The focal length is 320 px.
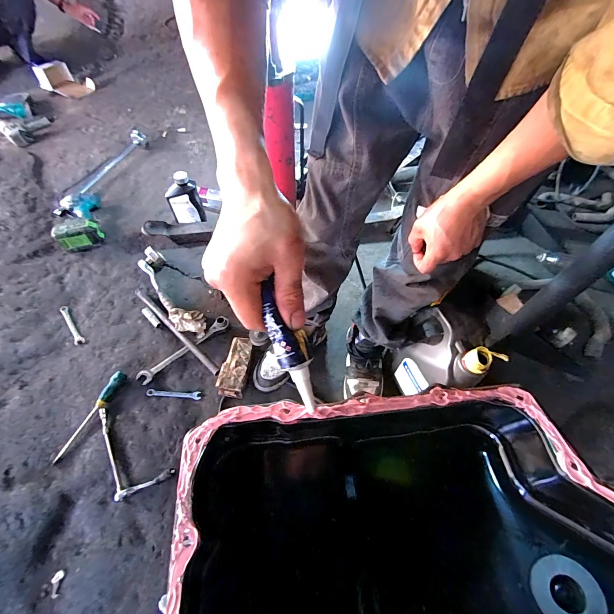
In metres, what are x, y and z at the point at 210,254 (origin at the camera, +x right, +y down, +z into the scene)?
(-0.081, -0.044, 0.265)

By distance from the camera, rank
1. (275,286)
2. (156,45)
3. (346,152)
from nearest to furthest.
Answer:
(275,286) → (346,152) → (156,45)

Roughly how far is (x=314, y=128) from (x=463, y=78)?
20.2 cm

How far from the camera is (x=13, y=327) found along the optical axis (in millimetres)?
916

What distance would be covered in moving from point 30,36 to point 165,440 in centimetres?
246.2

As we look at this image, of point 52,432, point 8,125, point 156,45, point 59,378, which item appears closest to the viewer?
point 52,432

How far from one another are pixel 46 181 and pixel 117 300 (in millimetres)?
809

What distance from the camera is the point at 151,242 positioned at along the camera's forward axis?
3.800ft

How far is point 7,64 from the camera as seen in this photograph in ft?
5.96

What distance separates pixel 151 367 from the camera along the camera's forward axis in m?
0.89

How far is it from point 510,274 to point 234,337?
1.00 meters

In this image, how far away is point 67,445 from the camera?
76.0 centimetres

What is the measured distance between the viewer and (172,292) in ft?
3.38

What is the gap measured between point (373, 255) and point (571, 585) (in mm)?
1064

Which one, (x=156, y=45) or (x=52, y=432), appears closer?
(x=52, y=432)

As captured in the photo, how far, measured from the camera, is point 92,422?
0.79 m

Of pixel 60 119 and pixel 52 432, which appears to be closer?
pixel 52 432

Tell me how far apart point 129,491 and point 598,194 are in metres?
2.14

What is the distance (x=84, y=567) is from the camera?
63.9cm

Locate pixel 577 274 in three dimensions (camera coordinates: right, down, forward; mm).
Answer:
(579, -69, 676)

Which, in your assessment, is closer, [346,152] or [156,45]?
[346,152]

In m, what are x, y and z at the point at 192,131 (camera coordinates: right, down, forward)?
(-0.579, -0.884, 1.592)

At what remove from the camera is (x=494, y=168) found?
0.36 meters
